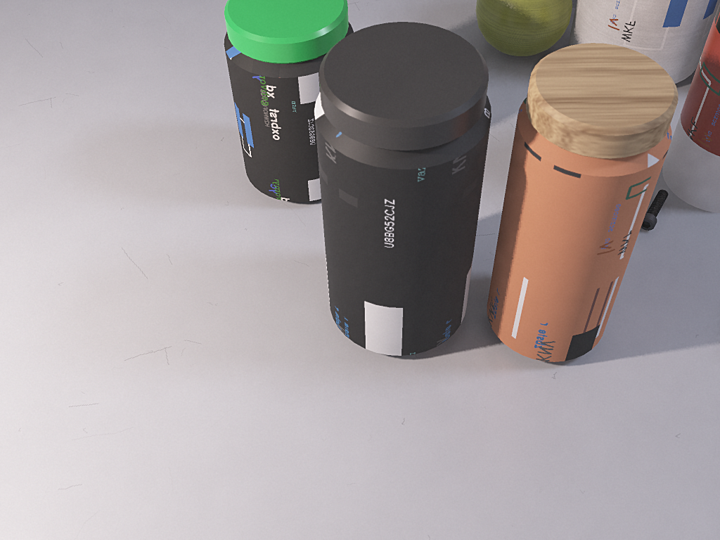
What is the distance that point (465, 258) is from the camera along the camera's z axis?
0.376 metres

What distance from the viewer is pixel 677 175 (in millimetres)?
477

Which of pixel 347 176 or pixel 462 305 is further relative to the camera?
pixel 462 305

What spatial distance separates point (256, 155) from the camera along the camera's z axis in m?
0.461

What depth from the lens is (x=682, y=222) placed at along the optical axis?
47.1 centimetres

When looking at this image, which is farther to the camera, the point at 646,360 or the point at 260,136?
the point at 260,136

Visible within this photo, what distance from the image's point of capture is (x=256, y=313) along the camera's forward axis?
435 mm

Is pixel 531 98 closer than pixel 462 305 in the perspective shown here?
Yes

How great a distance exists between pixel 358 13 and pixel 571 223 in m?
0.339

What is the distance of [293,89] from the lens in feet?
1.369

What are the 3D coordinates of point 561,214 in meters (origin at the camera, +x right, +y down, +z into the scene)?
(0.080, -0.022, 0.329)

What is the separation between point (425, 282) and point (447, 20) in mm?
303

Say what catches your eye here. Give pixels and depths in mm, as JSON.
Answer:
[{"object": "jar", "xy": [576, 195], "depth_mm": 319}]

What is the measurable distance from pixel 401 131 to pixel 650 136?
3.57 inches

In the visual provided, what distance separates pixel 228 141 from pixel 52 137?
114 millimetres

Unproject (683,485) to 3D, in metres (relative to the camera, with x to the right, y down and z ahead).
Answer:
(0.144, 0.096, 0.369)

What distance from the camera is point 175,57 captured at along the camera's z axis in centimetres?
58.1

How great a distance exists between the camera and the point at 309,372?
1.349 feet
